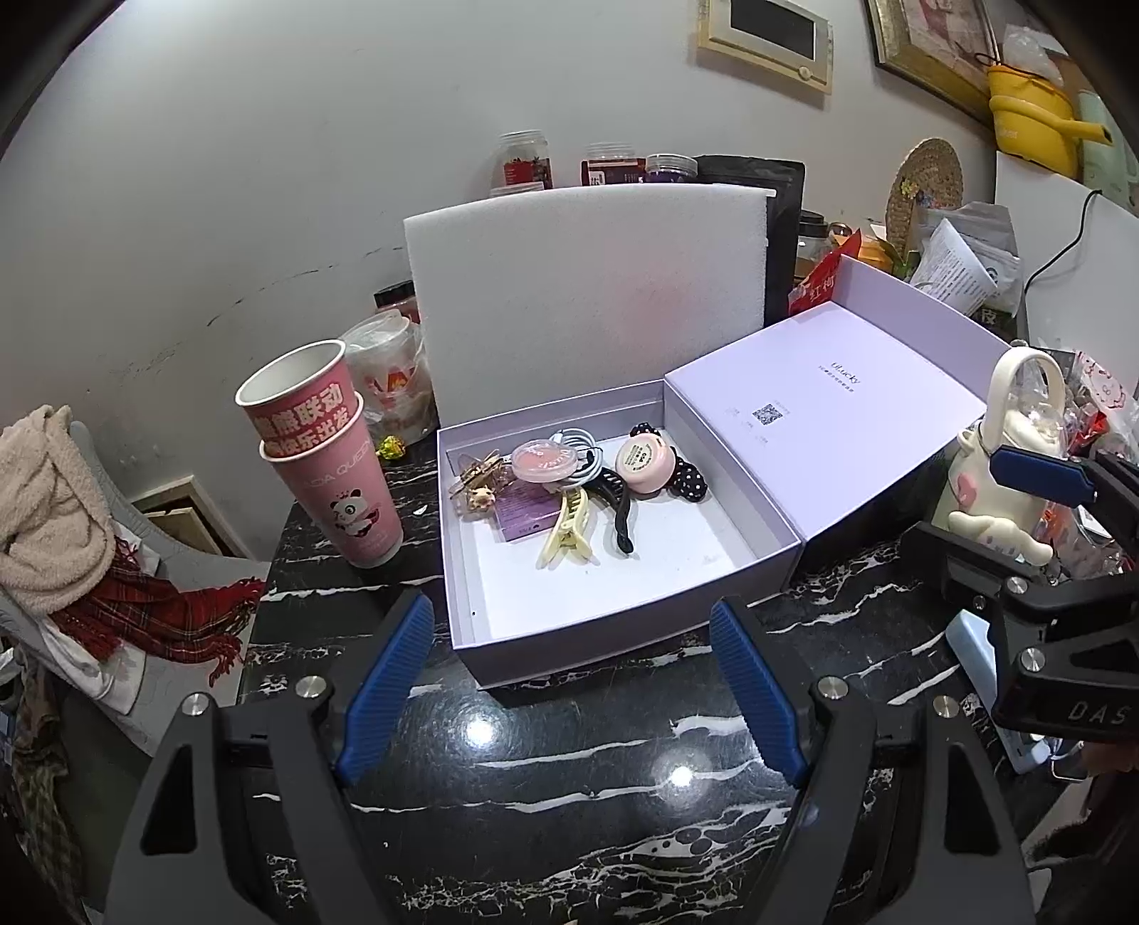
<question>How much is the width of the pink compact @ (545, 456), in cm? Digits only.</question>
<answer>5.2</answer>
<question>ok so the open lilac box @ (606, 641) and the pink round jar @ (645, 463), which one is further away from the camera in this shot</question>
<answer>pink round jar</answer>
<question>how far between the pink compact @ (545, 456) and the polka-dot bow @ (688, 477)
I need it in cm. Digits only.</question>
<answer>11.7</answer>
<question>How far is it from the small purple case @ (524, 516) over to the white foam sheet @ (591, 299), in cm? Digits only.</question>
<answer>20.6</answer>
